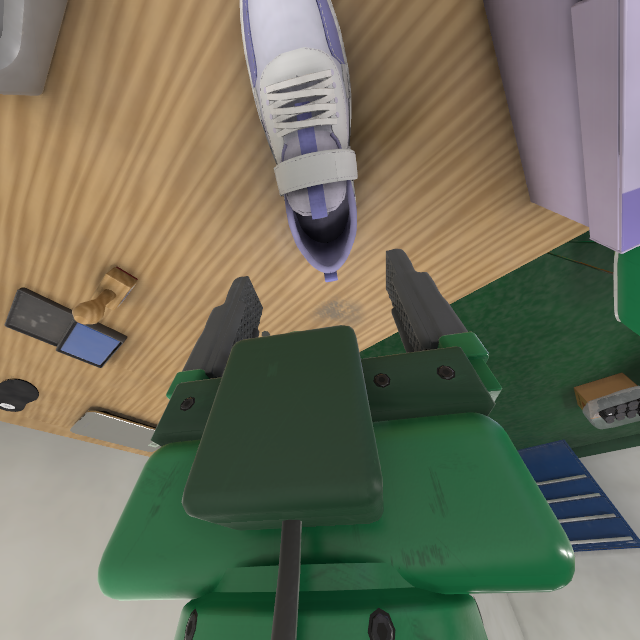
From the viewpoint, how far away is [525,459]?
309.2 cm

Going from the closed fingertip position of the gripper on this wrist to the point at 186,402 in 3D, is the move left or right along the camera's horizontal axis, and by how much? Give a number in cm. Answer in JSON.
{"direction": "left", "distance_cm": 4.2}

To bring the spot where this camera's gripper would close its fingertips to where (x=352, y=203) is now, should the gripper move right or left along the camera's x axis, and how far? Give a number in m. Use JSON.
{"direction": "right", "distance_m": 0.029}

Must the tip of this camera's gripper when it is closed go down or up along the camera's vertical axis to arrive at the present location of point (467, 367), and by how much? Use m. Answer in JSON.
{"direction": "down", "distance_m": 0.039}

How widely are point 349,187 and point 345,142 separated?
3.3 centimetres

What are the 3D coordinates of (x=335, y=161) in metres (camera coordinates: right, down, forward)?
(0.012, -0.118, 0.175)

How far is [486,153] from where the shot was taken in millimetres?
248

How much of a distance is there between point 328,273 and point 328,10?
0.179m

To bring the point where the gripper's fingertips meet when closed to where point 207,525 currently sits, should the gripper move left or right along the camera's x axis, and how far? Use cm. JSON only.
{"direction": "left", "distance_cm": 2.3}

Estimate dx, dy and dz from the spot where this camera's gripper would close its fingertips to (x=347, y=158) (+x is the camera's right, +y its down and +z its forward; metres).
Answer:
(0.022, -0.099, 0.024)

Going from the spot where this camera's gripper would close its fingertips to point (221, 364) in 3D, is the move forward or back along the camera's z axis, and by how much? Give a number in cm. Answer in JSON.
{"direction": "back", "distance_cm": 5.6}

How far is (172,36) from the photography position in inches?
7.50

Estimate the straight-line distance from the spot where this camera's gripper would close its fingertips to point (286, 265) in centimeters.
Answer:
18.9

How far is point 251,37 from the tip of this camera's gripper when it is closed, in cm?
17.5

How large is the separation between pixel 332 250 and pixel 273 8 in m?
0.175

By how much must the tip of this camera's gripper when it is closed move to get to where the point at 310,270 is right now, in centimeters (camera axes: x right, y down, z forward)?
(-1.3, -4.6, 18.2)

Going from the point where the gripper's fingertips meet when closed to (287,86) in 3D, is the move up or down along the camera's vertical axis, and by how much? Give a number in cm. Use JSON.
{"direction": "up", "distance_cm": 13.8}

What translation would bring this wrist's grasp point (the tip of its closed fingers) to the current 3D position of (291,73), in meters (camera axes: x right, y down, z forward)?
(-0.019, -0.146, 0.007)

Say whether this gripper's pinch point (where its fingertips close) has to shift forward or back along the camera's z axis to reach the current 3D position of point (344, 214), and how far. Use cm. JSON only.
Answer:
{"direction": "forward", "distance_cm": 11.2}

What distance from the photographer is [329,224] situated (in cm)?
27.6
